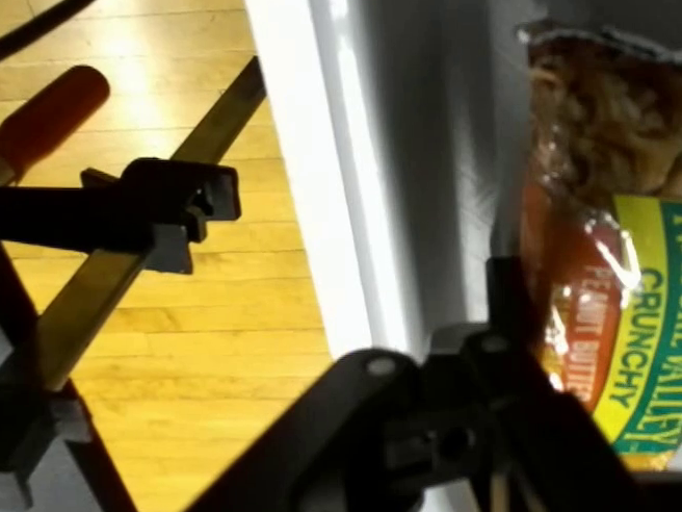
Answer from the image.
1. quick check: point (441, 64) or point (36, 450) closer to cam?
Point (441, 64).
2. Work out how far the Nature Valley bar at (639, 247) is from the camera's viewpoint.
5.2 in.
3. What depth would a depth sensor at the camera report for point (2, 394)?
8.7 in.
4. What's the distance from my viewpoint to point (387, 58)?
5.5 in.
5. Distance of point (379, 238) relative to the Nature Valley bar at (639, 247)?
2.1 in.
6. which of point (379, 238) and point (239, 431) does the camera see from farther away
Point (239, 431).
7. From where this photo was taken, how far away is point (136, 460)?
69.2 in.
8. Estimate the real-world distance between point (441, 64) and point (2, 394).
5.9 in.
